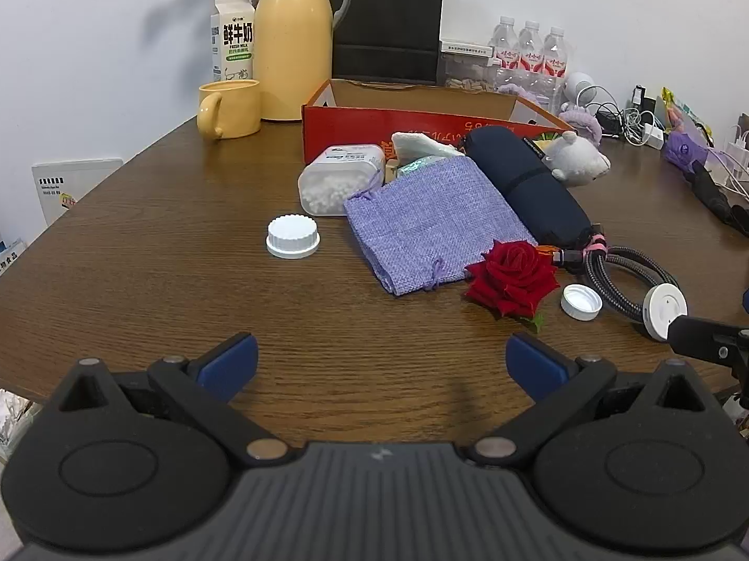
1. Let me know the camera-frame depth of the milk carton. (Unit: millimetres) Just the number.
599
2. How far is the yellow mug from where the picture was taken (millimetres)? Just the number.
501
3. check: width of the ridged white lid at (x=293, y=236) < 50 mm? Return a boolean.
true
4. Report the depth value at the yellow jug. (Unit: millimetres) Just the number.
534
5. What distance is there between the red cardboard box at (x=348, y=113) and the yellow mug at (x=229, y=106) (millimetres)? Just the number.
211
